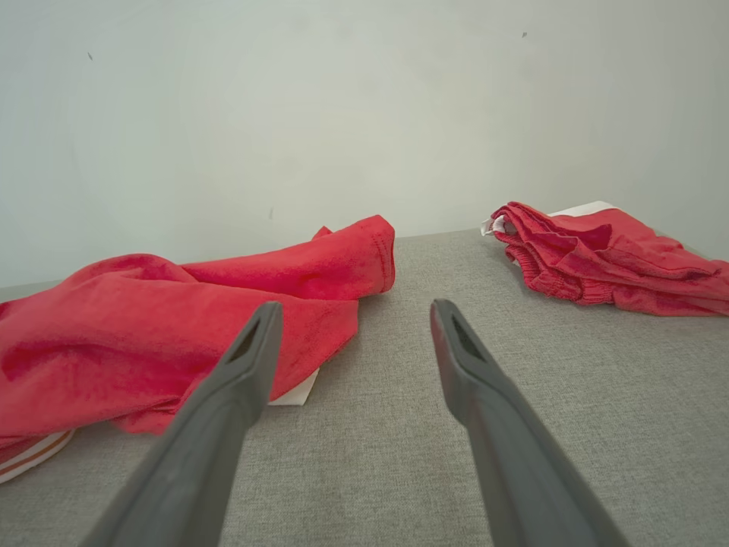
the depth at the surface at [487, 417]? 72 millimetres
closer one? the surface at [490, 245] / the surface at [79, 93] The surface at [490, 245]
how far the surface at [321, 165] from the surface at [490, 245] 286 millimetres
How far away from the viewer does the surface at [4, 30] sit? 476 millimetres
How far away does the surface at [321, 165] sit from the point where this was shot? 554 millimetres
